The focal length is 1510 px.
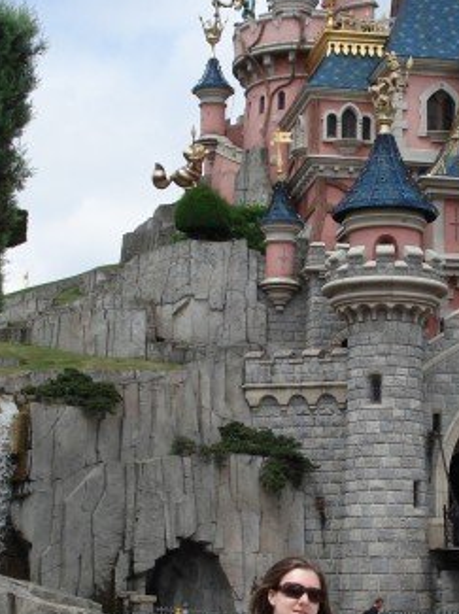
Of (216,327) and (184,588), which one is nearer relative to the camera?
(184,588)

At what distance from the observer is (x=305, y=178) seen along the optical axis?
48902 mm

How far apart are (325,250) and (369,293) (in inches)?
323

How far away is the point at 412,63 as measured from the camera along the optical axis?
47.5 metres

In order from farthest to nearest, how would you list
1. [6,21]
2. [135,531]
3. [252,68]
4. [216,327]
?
[252,68] → [216,327] → [135,531] → [6,21]

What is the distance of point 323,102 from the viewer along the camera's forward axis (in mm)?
49663

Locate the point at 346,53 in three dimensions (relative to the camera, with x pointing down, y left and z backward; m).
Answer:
(-8.48, -3.94, -51.09)

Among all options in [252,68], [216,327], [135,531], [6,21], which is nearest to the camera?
[6,21]

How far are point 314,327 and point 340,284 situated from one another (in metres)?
6.91

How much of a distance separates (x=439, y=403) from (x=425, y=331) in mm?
2211

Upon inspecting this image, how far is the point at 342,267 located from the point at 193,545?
25.7ft

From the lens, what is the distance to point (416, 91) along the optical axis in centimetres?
4738

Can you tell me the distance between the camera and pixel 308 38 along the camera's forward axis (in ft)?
192

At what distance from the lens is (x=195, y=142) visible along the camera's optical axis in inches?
2465

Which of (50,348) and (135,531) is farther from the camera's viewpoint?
(50,348)

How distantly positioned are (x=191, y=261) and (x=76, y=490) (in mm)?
12318

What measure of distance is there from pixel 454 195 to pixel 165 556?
13.8m

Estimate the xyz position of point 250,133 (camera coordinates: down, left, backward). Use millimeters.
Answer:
(-6831, -830, -59930)

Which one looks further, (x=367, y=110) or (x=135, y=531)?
(x=367, y=110)

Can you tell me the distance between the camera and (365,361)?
37.3m

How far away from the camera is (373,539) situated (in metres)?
35.8

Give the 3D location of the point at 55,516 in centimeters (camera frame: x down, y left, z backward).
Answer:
(490, 407, -3522)

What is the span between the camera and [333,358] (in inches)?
1519
